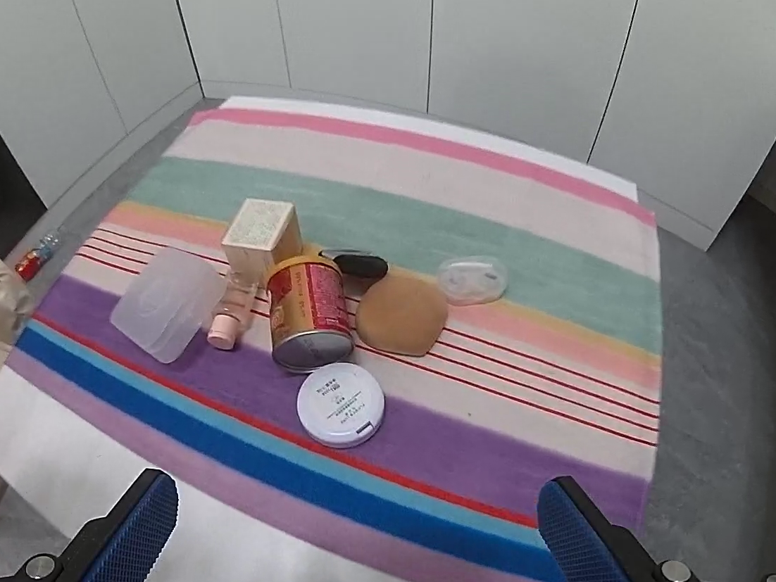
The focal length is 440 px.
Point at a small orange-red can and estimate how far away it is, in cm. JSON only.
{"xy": [311, 335], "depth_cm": 26.3}
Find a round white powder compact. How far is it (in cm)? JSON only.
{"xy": [339, 398], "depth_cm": 27.9}
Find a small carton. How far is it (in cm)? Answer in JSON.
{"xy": [260, 236], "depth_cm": 30.7}
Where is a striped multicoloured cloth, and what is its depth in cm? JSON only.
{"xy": [534, 386], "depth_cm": 29.3}
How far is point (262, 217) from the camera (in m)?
0.317
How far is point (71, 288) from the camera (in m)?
0.365
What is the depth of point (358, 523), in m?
0.256
